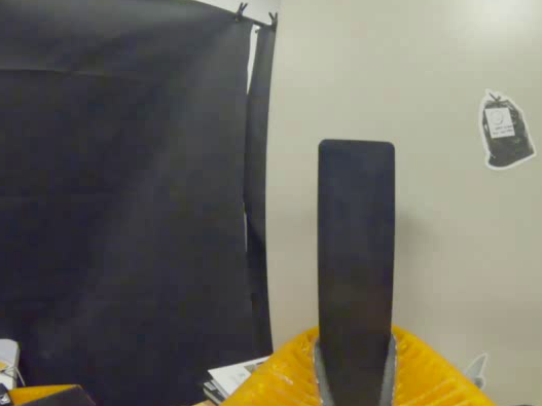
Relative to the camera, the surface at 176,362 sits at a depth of 59.9 cm.
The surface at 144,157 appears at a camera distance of 59.0 cm.
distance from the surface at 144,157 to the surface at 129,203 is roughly 10.0 cm
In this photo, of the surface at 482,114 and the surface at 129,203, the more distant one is the surface at 129,203.
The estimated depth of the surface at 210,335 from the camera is 65.0 cm.
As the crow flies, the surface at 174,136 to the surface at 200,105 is 9.6 cm.
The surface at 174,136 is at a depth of 63.1 cm.
